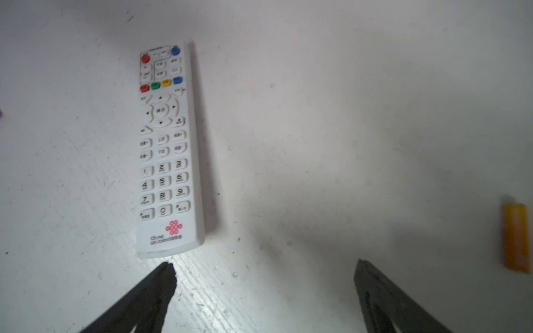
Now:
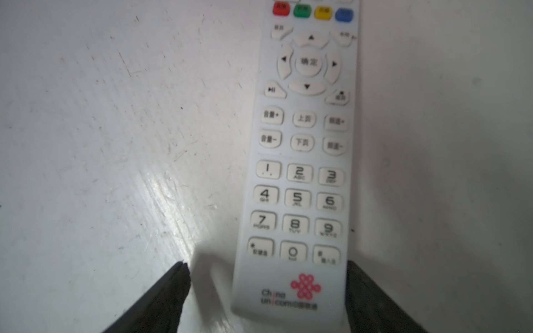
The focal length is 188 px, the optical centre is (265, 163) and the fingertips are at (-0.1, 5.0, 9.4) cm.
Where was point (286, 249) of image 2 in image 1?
[159, 210]
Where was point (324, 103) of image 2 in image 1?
[172, 128]
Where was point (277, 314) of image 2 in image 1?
[160, 248]
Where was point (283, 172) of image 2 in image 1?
[154, 171]
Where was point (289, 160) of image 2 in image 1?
[157, 163]
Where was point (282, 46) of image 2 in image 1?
[146, 107]
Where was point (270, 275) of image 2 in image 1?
[153, 228]
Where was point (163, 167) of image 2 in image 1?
[102, 195]
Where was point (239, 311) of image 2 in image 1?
[140, 253]
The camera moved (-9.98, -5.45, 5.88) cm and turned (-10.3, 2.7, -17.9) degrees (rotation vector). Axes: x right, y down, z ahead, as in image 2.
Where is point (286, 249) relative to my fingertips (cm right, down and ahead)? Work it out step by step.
In image 1: (159, 210)
Lens distortion: small
With the camera's turn undone = (159, 210) rotated by (10.3, -2.7, 17.9) degrees = (144, 140)
Parallax in x = 144 - 286 = -142 px
Pixels from centre = 144 - 265 = -121 px
Depth = (focal length * move right - pixels from centre * move ahead) / parallax = (188 * (-9.98) - (-121) * 5.88) / (-142) = (-1876.24 - (-711.48)) / (-142) = -1164.76 / (-142) = 8.2 cm
Right of the camera: about 0.9 cm
Down from the camera: about 3.5 cm
From the fingertips = (right, down, depth) - fingertips = (0.9, 3.5, 8.2) - (-0.1, 5.0, 9.4) = (1.0, -1.5, -1.2) cm
Is that point where the fingertips would close? no
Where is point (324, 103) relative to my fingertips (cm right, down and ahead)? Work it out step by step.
In image 1: (172, 128)
Lens distortion: small
With the camera's turn undone = (172, 128) rotated by (10.3, -2.7, 17.9) degrees = (176, 59)
Parallax in x = 176 - 324 = -148 px
Pixels from centre = 176 - 265 = -89 px
Depth = (focal length * move right - pixels from centre * move ahead) / parallax = (188 * (-9.98) - (-89) * 5.88) / (-148) = (-1876.24 - (-523.32)) / (-148) = -1352.92 / (-148) = 9.1 cm
Right of the camera: about 2.9 cm
Down from the camera: about -2.7 cm
From the fingertips = (right, down, depth) - fingertips = (2.9, -2.7, 9.1) - (-0.1, 5.0, 9.4) = (3.0, -7.7, -0.3) cm
Is that point where the fingertips would close? no
